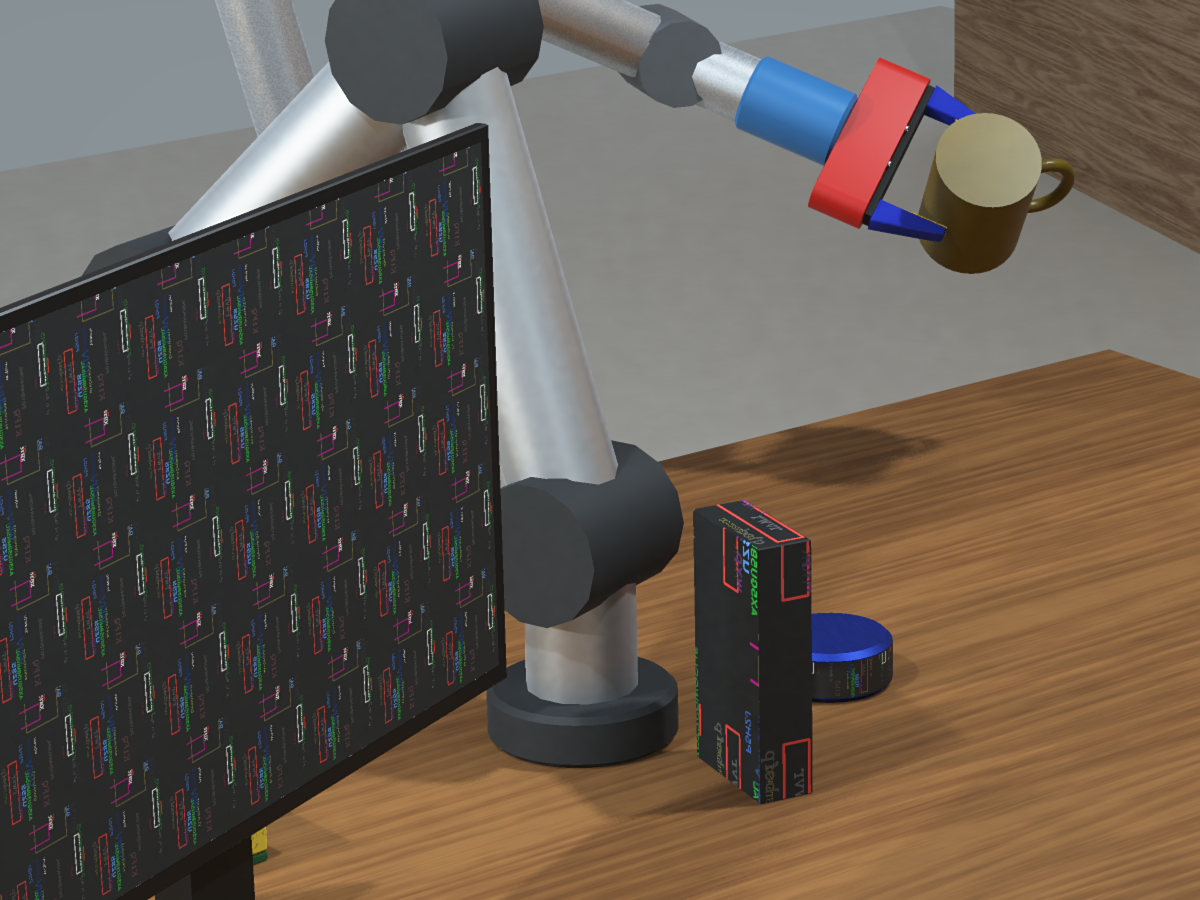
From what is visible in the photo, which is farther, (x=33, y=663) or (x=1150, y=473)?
(x=1150, y=473)

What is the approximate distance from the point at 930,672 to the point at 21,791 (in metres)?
0.874

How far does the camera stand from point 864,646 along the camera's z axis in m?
2.495

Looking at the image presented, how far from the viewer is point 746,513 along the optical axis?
2.347 metres

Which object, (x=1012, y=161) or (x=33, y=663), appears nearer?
(x=33, y=663)

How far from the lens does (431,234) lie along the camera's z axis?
207.7 cm

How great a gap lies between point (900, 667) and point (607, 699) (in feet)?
0.800

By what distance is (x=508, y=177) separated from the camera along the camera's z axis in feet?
7.706

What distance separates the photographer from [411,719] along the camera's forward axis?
2.133 m

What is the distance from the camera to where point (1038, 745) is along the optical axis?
2.417 metres

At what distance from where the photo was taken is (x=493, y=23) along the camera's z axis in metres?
2.338

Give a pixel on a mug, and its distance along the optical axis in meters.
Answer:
(985, 191), 2.786 meters

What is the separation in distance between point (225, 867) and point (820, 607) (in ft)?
2.477

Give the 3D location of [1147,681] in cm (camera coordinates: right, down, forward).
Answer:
(36.9, 15.6, 251.7)

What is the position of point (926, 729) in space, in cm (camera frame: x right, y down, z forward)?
(21.4, 18.3, 244.7)

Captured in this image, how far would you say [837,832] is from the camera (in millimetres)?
2295

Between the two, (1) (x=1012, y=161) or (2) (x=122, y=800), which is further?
(1) (x=1012, y=161)

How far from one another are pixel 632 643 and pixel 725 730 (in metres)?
0.096

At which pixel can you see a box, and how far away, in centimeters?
[753, 650], 231.1 centimeters
